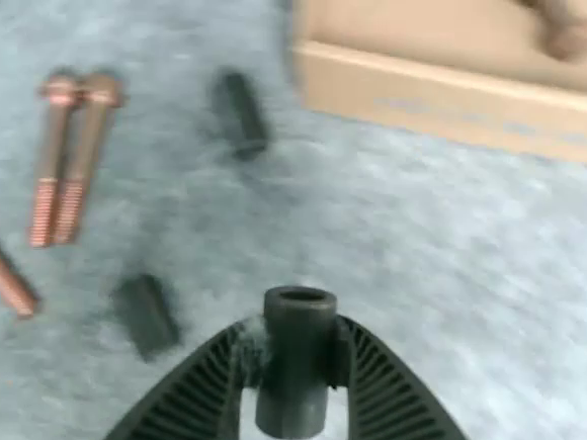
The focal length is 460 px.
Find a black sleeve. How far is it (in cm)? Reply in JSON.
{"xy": [297, 364], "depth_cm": 11.4}
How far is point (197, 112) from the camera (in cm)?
20.9
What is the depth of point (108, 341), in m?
0.198
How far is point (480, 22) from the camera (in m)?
0.210
